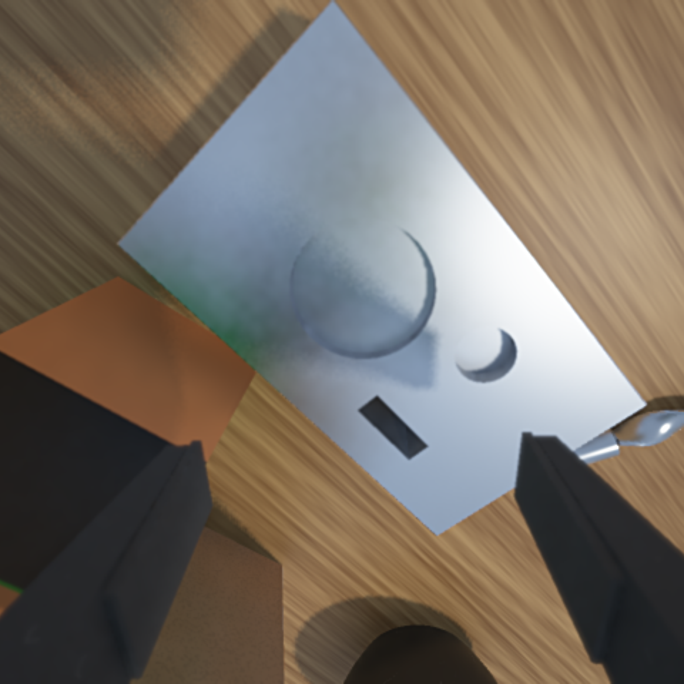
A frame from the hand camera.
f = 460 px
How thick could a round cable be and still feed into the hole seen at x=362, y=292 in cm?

about 3.5 cm

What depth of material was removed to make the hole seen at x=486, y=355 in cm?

about 0.6 cm

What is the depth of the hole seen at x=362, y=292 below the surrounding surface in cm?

about 0.4 cm

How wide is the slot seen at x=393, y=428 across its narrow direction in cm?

about 0.7 cm

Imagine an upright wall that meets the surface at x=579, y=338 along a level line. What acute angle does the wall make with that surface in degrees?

about 90°

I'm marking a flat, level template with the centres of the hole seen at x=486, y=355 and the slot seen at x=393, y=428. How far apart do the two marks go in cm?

about 3.2 cm

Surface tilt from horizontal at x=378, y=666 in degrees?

about 71°

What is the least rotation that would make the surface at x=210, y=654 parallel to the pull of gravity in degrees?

about 22°

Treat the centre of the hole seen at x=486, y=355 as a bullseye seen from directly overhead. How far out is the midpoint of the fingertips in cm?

about 3.1 cm

